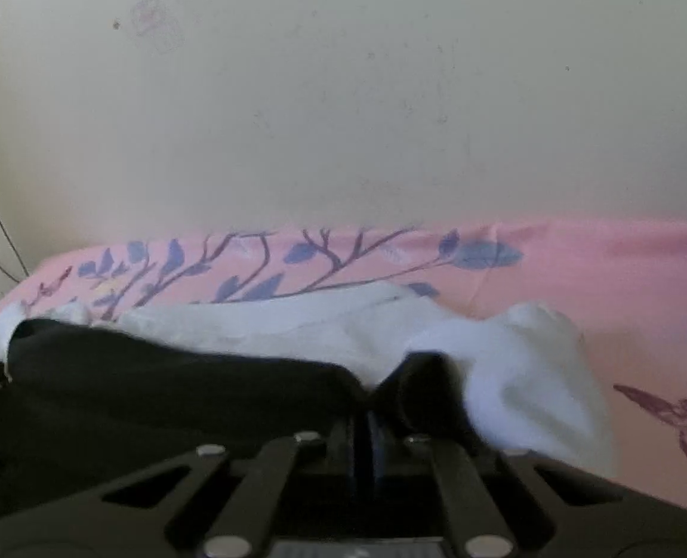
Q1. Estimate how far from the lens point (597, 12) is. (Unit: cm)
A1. 15.6 cm

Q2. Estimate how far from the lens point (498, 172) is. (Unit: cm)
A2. 23.7 cm

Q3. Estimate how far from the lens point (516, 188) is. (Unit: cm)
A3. 23.8 cm

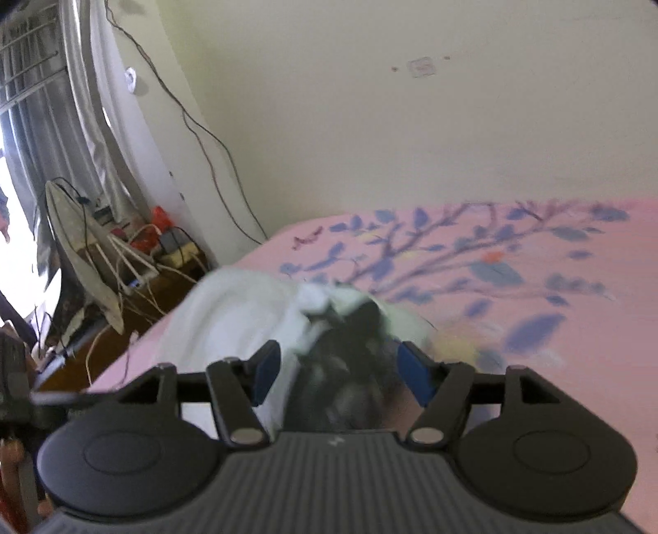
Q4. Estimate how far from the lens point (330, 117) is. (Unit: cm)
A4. 44.2 cm

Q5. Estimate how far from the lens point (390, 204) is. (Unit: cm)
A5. 48.7 cm

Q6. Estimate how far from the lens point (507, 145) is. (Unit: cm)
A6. 30.6 cm

